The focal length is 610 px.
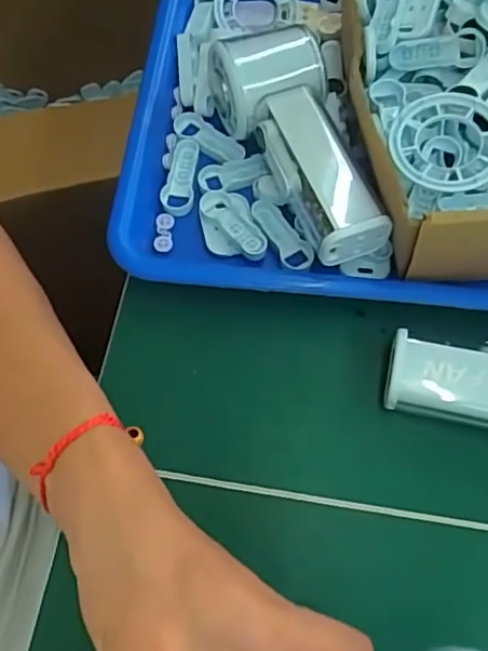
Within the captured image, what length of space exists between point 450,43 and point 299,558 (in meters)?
0.276

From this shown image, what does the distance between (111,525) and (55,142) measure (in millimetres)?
550

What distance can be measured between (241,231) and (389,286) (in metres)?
0.090

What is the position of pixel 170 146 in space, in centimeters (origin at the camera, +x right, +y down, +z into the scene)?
(-4.5, -11.1, 36.8)

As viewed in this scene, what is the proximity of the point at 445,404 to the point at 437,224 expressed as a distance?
0.090 metres

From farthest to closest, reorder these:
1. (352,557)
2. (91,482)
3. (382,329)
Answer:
1. (382,329)
2. (352,557)
3. (91,482)

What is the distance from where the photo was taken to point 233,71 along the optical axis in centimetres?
33.7

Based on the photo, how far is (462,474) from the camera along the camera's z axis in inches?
12.08

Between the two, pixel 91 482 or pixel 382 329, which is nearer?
pixel 91 482

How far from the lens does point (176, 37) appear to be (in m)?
0.383

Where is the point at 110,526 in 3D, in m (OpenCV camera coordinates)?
(-0.046, 0.069, 0.223)

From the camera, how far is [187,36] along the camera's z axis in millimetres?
382

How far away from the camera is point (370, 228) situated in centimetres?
30.1

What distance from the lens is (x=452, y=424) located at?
31.2 centimetres

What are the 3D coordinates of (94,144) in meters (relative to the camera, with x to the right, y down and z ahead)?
(-0.162, -0.201, 0.659)

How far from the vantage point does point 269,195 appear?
0.349 m

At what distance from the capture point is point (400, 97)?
31.8 centimetres

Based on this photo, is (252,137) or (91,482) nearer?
(91,482)

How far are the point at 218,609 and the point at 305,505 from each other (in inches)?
3.82

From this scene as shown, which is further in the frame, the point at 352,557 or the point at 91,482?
the point at 352,557

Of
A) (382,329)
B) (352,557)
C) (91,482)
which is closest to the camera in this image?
(91,482)

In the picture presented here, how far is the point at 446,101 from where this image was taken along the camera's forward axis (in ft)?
0.973

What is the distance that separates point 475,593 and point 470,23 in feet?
0.938
